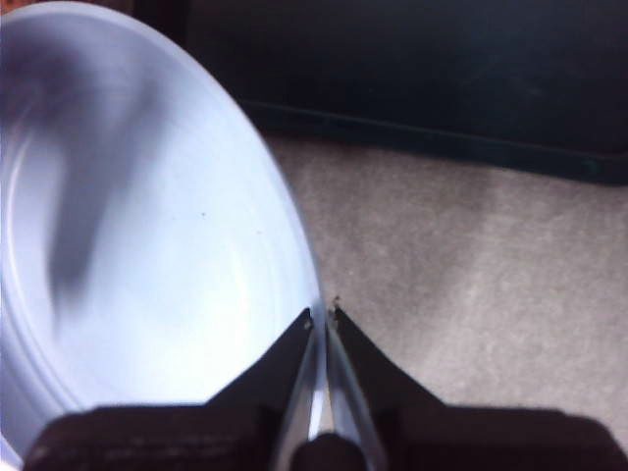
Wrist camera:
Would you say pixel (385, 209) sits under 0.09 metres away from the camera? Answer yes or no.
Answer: No
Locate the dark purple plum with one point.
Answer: I can't find the dark purple plum in this picture.
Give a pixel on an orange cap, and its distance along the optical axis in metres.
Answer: I can't tell, because I don't see any orange cap.
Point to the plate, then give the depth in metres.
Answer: (148, 246), 0.167 metres
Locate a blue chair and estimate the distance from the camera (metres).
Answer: This photo doesn't show any blue chair.
